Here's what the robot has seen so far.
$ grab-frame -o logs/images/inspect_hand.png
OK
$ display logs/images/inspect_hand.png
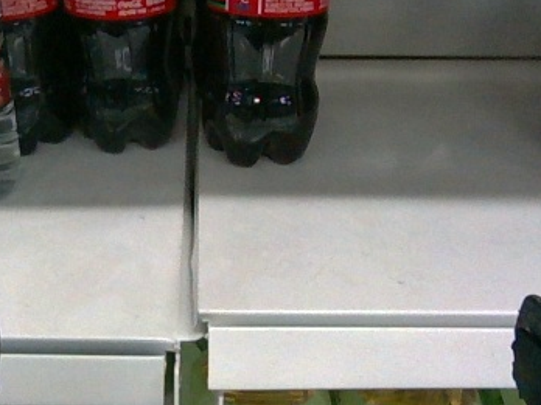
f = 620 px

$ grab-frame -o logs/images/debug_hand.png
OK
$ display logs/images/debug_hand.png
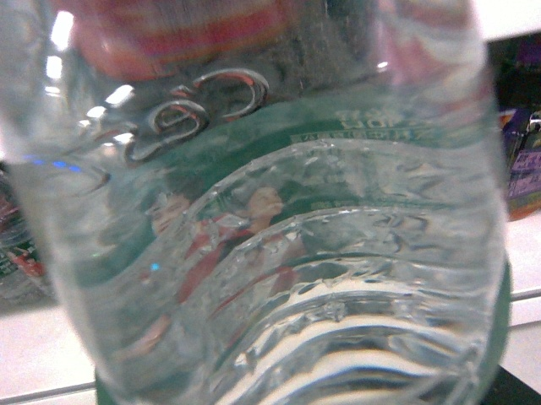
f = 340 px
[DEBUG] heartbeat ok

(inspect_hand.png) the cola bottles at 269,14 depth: 36.8 centimetres
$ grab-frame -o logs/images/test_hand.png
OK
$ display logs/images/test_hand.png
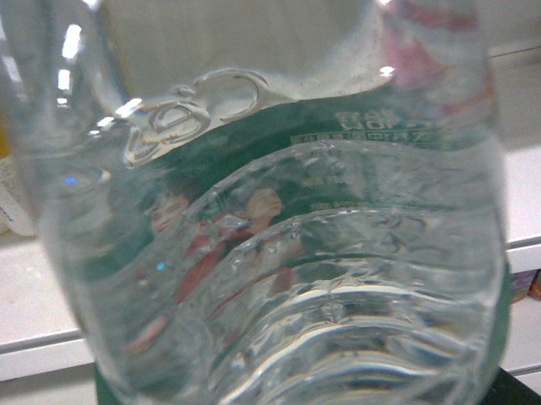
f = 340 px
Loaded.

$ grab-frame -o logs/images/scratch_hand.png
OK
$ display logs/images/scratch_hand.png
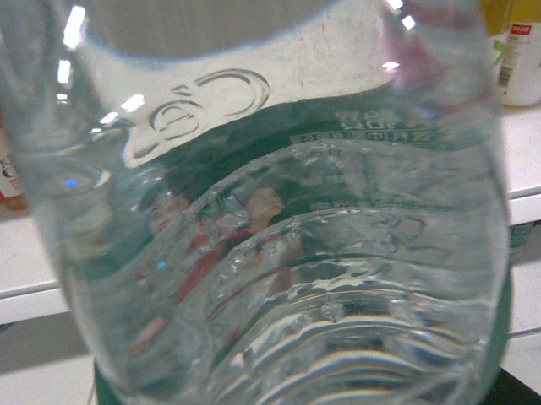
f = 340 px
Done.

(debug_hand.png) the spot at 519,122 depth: 32.6 centimetres
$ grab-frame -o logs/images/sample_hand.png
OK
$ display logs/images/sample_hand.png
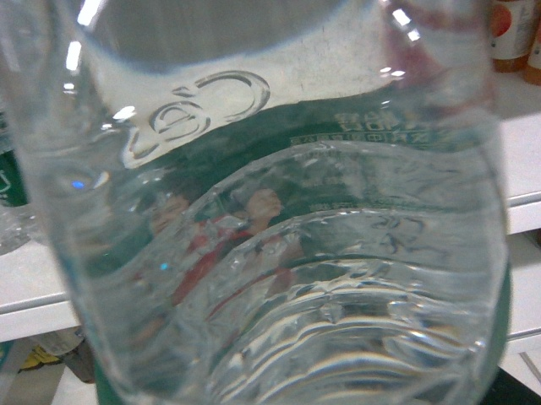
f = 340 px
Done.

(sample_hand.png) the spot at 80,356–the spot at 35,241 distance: 23.8 centimetres
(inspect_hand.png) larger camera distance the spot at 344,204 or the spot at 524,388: the spot at 344,204
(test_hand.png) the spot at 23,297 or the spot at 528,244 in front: the spot at 528,244
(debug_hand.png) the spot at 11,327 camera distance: 40.8 centimetres
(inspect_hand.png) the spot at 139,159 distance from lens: 44.1 centimetres
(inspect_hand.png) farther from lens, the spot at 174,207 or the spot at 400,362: the spot at 174,207
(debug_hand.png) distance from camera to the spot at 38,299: 43.1 centimetres
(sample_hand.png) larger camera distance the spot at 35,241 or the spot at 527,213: the spot at 35,241
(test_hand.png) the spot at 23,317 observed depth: 31.3 centimetres
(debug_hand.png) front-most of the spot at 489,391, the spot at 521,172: the spot at 489,391
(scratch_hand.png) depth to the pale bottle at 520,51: 36.2 centimetres
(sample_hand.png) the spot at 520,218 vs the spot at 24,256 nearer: the spot at 520,218
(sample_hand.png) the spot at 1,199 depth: 32.2 centimetres
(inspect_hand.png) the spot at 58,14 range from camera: 39.5 centimetres
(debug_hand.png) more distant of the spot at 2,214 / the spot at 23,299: the spot at 23,299
